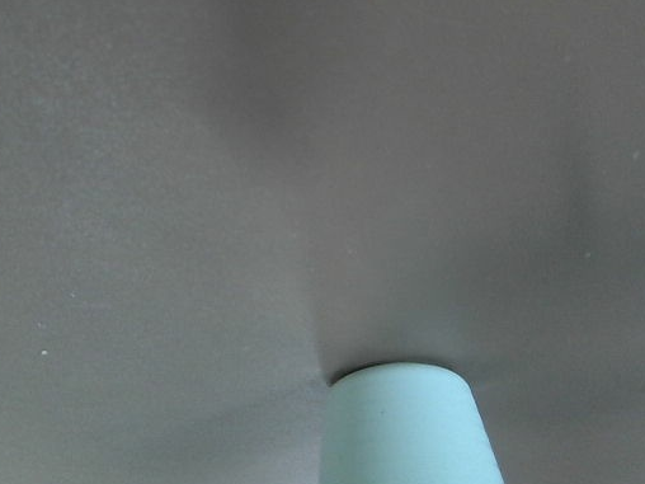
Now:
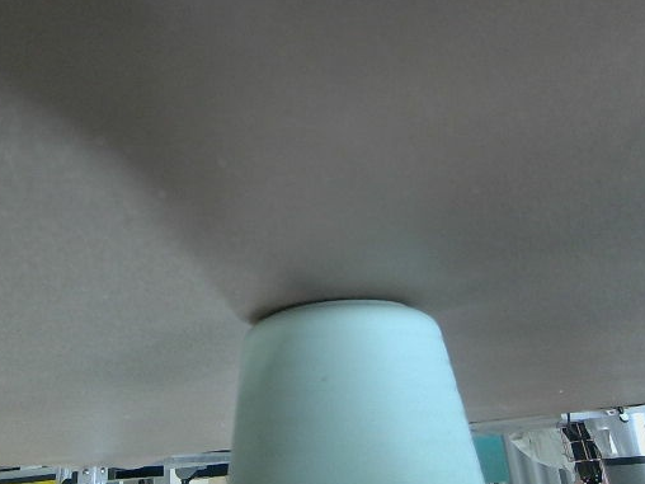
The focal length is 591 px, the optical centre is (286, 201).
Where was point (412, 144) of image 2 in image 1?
[450, 240]
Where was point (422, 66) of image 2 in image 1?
[455, 198]
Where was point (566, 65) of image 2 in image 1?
[528, 200]
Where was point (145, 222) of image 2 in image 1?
[292, 284]
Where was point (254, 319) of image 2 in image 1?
[332, 380]
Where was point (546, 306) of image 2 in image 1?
[556, 389]
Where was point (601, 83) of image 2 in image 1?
[549, 210]
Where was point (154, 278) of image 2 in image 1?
[280, 331]
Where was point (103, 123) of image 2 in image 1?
[295, 221]
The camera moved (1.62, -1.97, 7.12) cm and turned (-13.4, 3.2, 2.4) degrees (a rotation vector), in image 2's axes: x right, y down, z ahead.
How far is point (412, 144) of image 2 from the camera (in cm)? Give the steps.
Same point in image 1: (450, 240)
Lens distortion: small
Without the rotation = (450, 240) rotated by (13.4, -3.2, -2.4) degrees = (415, 95)
Parallax in y = 95 - 144 = -49 px
Pixels from centre = 95 - 201 = -106 px
Depth = (focal length * move down - pixels from centre * move ahead) / parallax = (591 * (-1.97) - (-106) * 7.12) / (-49) = (-1164.27 - (-754.72)) / (-49) = -409.55 / (-49) = 8.4 cm
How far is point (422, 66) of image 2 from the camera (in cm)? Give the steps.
Same point in image 1: (455, 198)
Lens distortion: small
Without the rotation = (455, 198) rotated by (13.4, -3.2, -2.4) degrees = (421, 51)
Parallax in y = 51 - 66 = -15 px
Pixels from centre = 51 - 201 = -150 px
Depth = (focal length * move down - pixels from centre * move ahead) / parallax = (591 * (-1.97) - (-150) * 7.12) / (-15) = (-1164.27 - (-1068)) / (-15) = -96.27 / (-15) = 6.4 cm
